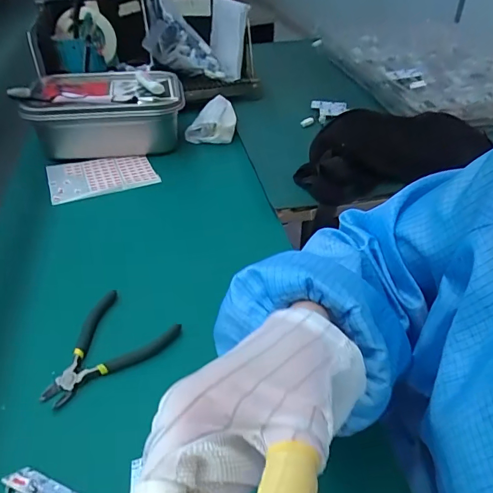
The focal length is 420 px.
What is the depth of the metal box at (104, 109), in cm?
67.9
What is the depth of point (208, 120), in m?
0.686
